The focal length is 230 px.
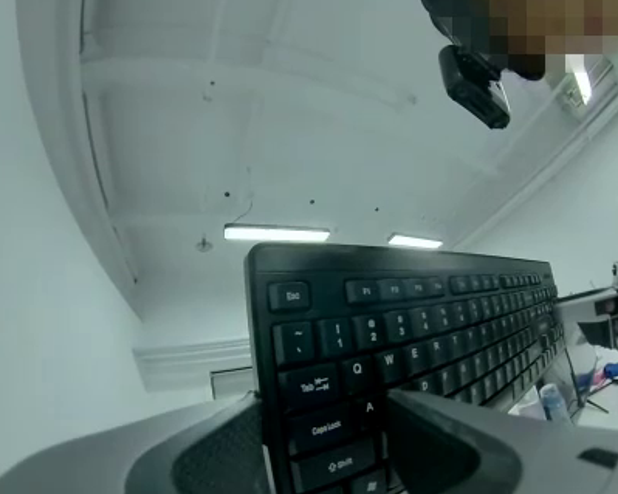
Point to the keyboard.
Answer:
[392,350]

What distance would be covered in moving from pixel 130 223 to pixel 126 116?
1.160 meters

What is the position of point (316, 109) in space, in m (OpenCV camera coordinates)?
(0.067, -1.362, 2.217)

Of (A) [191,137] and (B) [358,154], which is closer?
(A) [191,137]

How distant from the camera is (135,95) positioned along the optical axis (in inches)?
63.45

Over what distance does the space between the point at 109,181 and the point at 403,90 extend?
10.252ft

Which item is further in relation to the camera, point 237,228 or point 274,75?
point 237,228

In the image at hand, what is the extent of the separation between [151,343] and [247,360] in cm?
133.0

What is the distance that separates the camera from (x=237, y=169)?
2.505 meters

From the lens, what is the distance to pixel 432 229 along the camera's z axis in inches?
172.34

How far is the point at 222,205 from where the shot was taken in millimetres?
2784

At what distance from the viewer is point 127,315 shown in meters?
2.238

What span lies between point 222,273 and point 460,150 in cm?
395.4

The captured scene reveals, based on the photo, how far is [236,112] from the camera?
203.5 cm

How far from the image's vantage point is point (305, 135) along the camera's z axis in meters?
2.409

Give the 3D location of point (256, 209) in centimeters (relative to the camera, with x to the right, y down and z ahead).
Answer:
(-66.5, -47.9, 299.1)

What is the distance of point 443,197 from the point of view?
3.648 meters

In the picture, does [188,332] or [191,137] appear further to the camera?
[188,332]
